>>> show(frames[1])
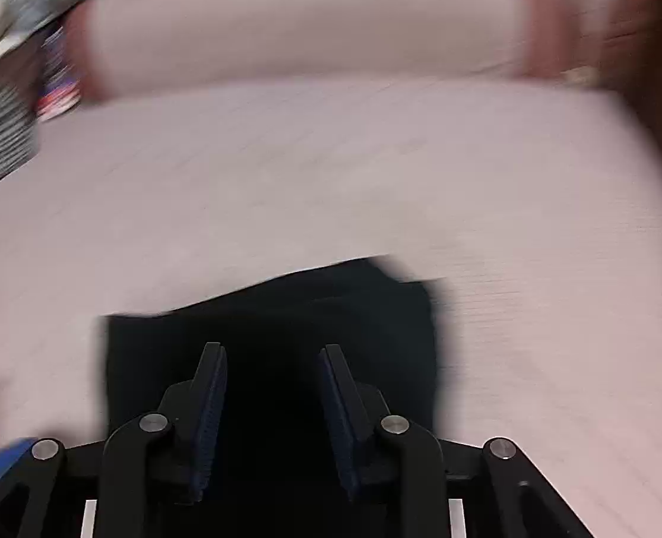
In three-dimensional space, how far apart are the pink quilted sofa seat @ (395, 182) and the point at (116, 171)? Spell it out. Thirty-three centimetres
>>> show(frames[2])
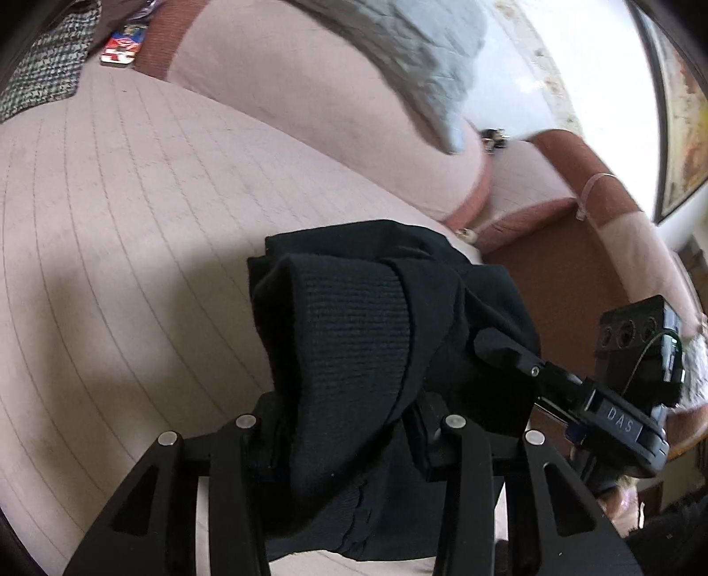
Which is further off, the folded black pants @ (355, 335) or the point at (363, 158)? The point at (363, 158)
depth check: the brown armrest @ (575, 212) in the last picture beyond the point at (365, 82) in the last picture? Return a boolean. True
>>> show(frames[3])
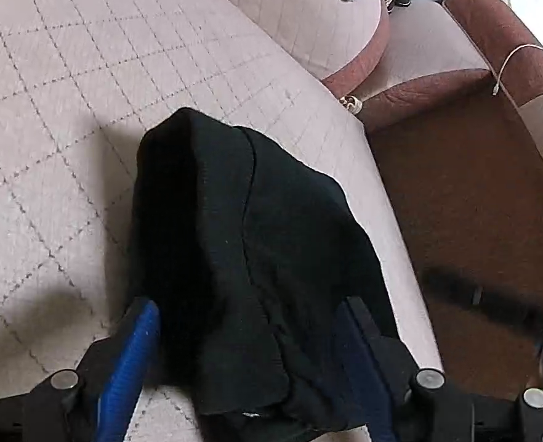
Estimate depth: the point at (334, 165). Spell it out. Forty-eight centimetres
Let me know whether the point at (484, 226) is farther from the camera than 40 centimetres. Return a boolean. True
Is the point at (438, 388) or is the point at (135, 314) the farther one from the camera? The point at (135, 314)
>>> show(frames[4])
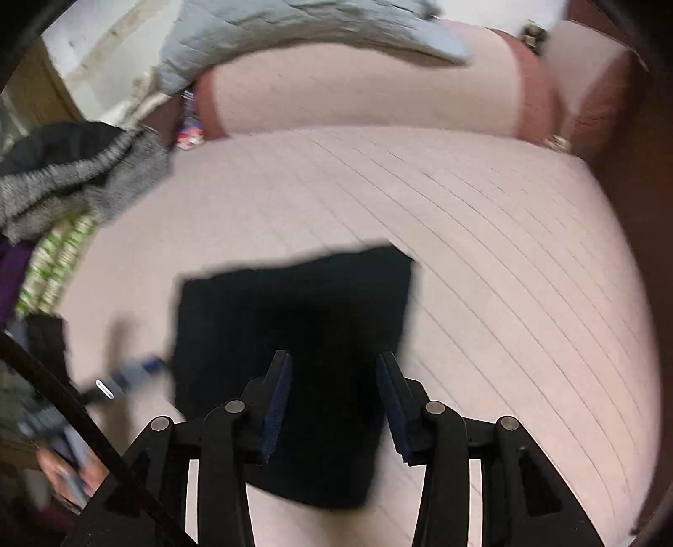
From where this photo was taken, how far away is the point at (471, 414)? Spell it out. Nineteen centimetres
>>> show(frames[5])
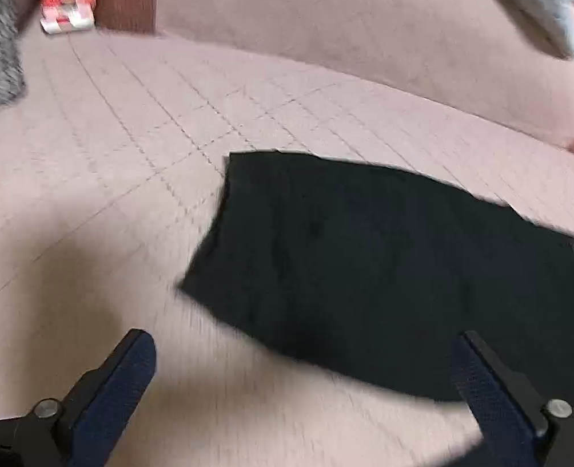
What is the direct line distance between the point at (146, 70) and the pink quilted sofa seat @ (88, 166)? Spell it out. Twelve centimetres
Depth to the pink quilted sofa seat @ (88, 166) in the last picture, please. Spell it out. Twenty centimetres
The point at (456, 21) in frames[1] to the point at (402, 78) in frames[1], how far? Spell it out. Twelve centimetres
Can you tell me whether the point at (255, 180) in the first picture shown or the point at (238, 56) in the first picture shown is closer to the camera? The point at (255, 180) in the first picture shown
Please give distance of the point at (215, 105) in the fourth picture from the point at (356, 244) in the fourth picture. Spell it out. Fifty centimetres
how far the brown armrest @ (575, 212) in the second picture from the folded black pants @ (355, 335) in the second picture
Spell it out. Eighty centimetres
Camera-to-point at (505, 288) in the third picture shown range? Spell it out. Sixty-two centimetres
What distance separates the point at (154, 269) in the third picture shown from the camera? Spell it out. Sixteen centimetres
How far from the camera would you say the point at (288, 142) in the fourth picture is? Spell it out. Forty-six centimetres
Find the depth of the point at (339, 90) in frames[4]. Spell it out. Thirty-eight centimetres
